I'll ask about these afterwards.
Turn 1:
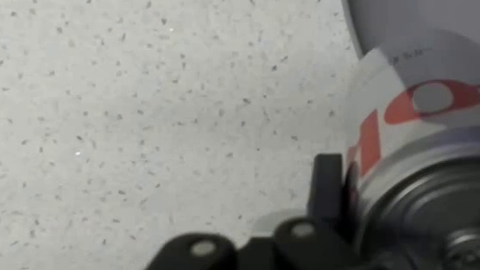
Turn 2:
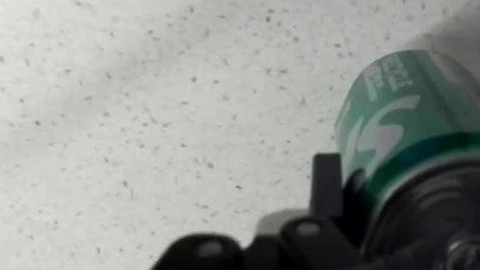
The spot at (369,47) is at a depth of 0.262 metres.
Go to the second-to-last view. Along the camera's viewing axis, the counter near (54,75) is 0.295 metres out.
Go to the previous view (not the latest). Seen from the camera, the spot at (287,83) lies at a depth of 0.280 metres.
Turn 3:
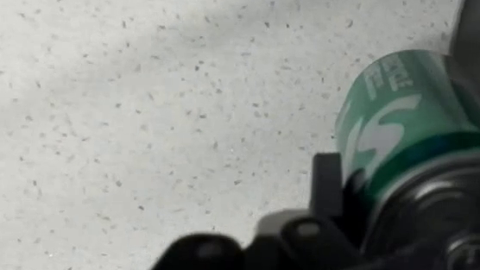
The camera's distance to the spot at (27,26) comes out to 0.296 metres.
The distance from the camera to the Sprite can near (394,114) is 0.166 metres.
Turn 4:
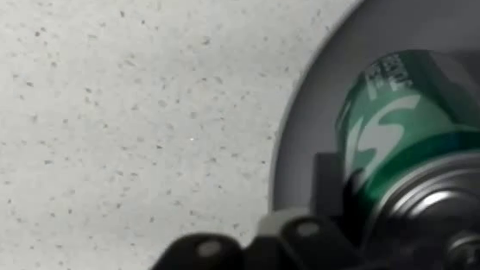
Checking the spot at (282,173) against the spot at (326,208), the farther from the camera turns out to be the spot at (282,173).
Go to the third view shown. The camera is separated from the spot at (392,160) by 0.142 metres.
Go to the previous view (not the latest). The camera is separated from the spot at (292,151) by 0.301 metres.
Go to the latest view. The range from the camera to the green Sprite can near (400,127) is 0.149 metres.
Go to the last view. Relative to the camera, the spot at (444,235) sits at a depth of 0.130 metres.
